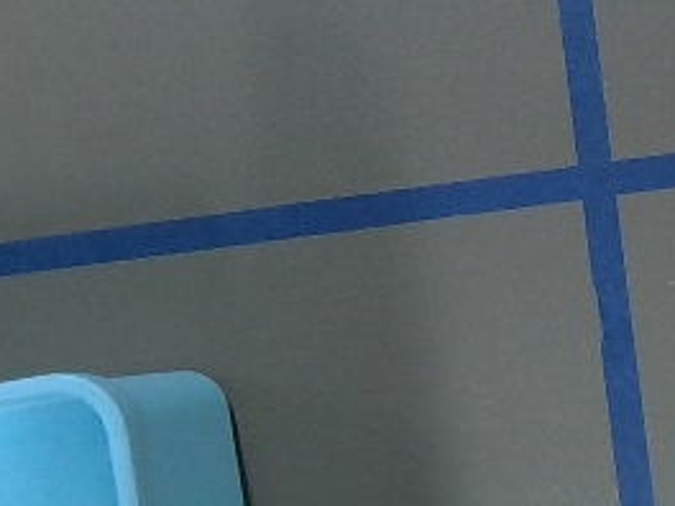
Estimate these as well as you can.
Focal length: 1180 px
Depth reading at pixel x=295, y=272 (cm)? Answer: 36.3 centimeters
Say how far pixel x=295, y=272 is from pixel x=149, y=134. Report lengths in cm. Answer: 6.1 centimeters
Is pixel x=622, y=24 less than 20 centimeters away from where the picture was taken? Return a boolean. Answer: False
Could you work out the distance between pixel x=622, y=24 and pixel x=37, y=369 (cm)? Answer: 20.7 centimeters
Estimate how far from the lens pixel x=149, y=134 is. Report lengths in cm. Answer: 37.2 centimeters
From this vantage point, how far off is pixel x=331, y=34 (cm)? Answer: 36.0 centimeters
Pixel x=622, y=215 — depth (cm)? Answer: 34.3 centimeters
How far does pixel x=476, y=198 lie from the point of view of this shot (cm)? Answer: 35.2 centimeters
